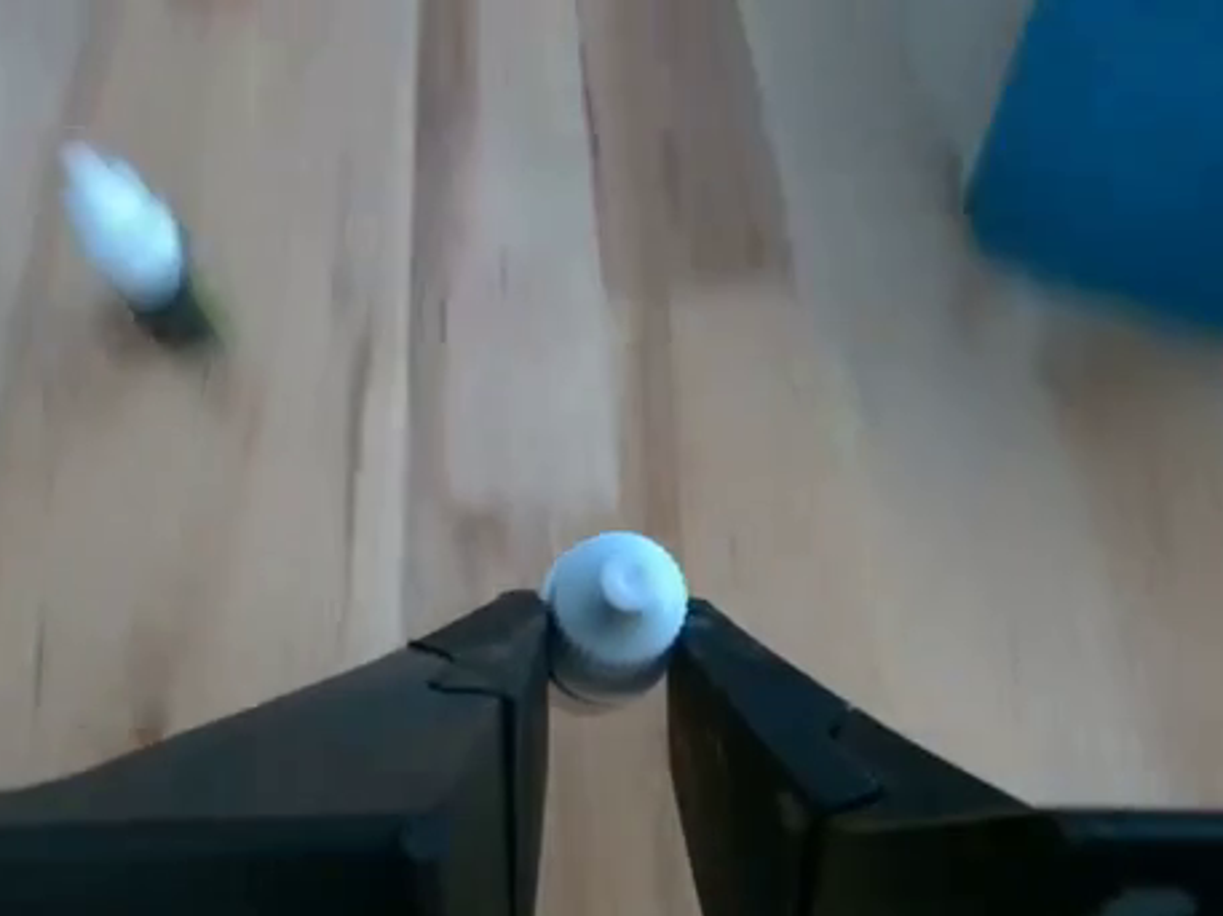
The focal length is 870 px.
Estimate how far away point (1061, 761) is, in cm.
14.5
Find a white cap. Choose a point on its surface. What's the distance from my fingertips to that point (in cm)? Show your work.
Where the fingertips would meet: pixel (615, 635), depth ≈ 10.9 cm
White cap: pixel (119, 215), depth ≈ 16.6 cm
Ahead = object depth - fingertip depth = 16.6 - 10.9 = 5.7 cm
Right of the fingertips ≈ -9.0 cm
Down from the fingertips ≈ -7.0 cm
Straight-line distance = sqrt(ahead^2 + right^2 + down^2) = sqrt(5.7^2 + (-9.0)^2 + (-7.0)^2) = 12.7 cm
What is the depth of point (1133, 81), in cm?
14.2
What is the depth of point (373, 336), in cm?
19.4
